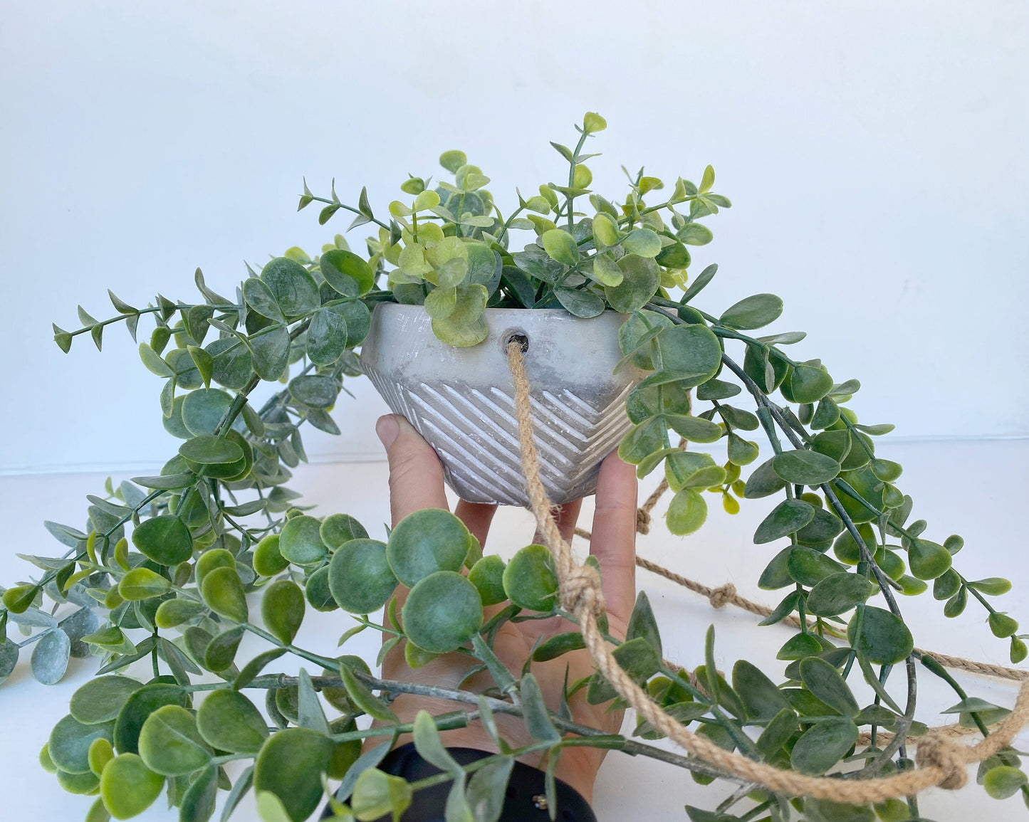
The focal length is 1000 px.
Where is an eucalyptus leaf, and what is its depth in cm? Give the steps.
Location: (441, 612)
Opposite edges: (416, 644), (513, 561)
Size in pixels = sqrt((513 - 416)**2 + (644 - 561)**2) = 128 px
Real size ~ 3.8 cm
Distance = focal length * real size / size in pixels = 1000 * 3.8 / 128 = 29.7 cm
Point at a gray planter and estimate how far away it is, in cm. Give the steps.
Location: (487, 397)
Opposite edges: (361, 364), (631, 424)
Size in pixels = sqrt((631 - 361)**2 + (424 - 364)**2) = 277 px
Real size ~ 11.4 cm
Distance = focal length * real size / size in pixels = 1000 * 11.4 / 277 = 41.2 cm
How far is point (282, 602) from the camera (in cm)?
30.1
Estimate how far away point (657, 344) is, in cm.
36.3
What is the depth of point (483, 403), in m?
0.410
